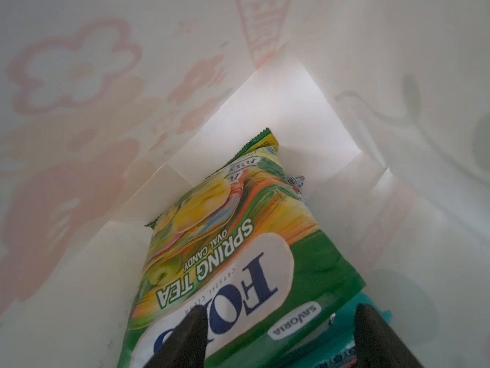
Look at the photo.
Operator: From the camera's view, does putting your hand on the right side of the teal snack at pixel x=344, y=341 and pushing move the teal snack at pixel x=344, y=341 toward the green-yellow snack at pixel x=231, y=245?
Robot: yes
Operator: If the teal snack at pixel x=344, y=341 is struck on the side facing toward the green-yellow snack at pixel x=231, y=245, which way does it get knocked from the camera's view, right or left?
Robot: right
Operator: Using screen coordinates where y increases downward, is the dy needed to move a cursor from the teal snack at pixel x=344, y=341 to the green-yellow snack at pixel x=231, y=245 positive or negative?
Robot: negative
